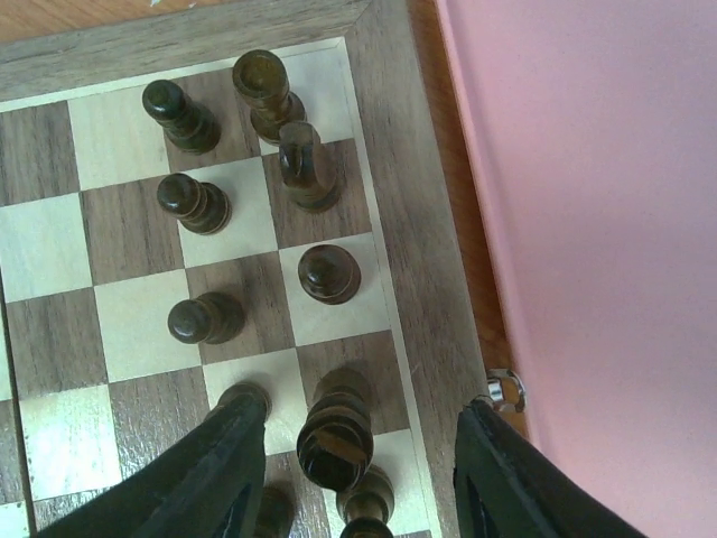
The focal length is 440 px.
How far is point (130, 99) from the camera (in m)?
0.141
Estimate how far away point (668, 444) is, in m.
0.153
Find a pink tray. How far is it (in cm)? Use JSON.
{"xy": [588, 98], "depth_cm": 16.2}
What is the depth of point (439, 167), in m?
0.139
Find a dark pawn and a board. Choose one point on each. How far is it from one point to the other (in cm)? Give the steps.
Dark pawn: at (193, 128), depth ≈ 12.7 cm
Board: at (95, 263), depth ≈ 13.7 cm
Difference in the image plane ≈ 5.2 cm
Depth difference = 13.7 - 12.7 = 1.0 cm
Distance = √(difference in the image plane² + depth difference²) = √(5.2² + 1.0²) = 5.3 cm
